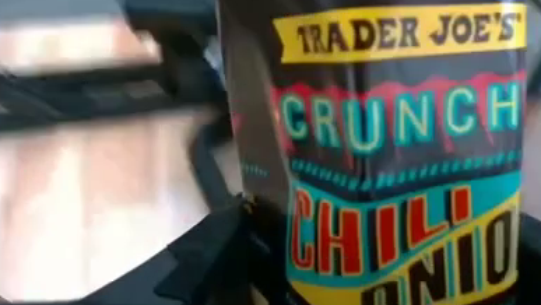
(1) If you stretched a string from pixel [25, 260] straight to pixel [505, 168], how long would it be?
Solution: I'd say 40 cm.
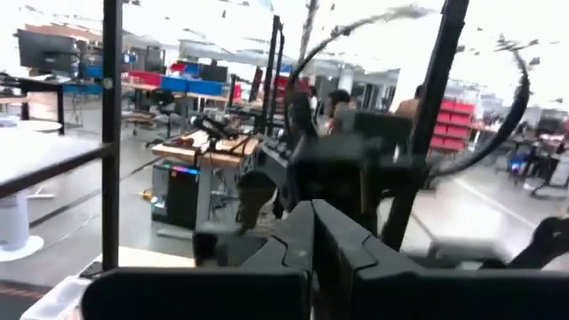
(2) If you stretched a string from pixel [123, 236] straight to pixel [134, 260], how long would it be?
Solution: I'd say 165 cm.
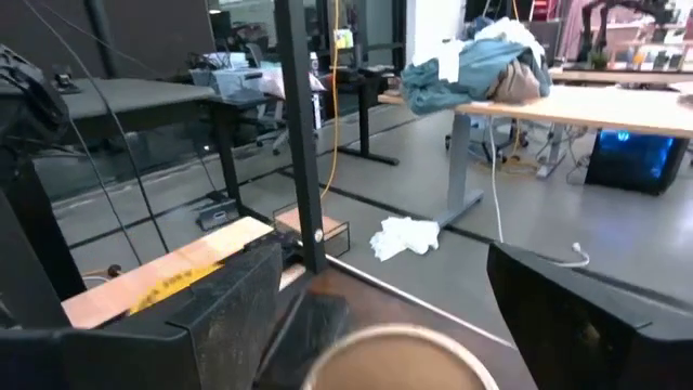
(3) If you stretched a string from pixel [584, 41] straight to pixel [278, 99], how long would it be?
Solution: I'd say 243 cm.
